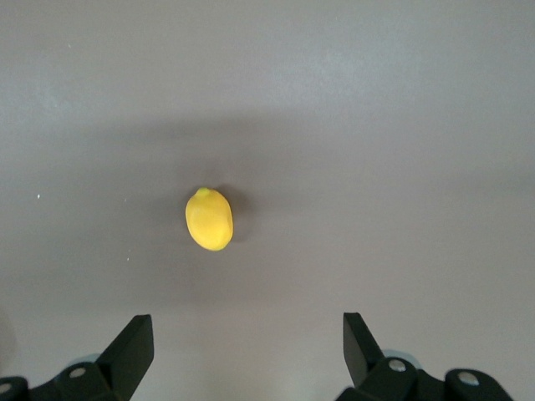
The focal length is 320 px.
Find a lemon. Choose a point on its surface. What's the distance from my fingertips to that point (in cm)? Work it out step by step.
Where the fingertips would meet: at (248, 319), depth ≈ 16.4 cm
Lemon: at (209, 215), depth ≈ 43.0 cm
Forward = object depth - fingertip depth = 43.0 - 16.4 = 26.6 cm
Right of the fingertips ≈ -6.9 cm
Down from the fingertips ≈ -4.2 cm
Straight-line distance = √(forward² + right² + down²) = √(26.6² + (-6.9)² + (-4.2)²) = 27.8 cm
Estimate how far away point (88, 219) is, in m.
0.49
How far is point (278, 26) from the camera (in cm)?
40.7
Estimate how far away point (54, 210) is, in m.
0.49
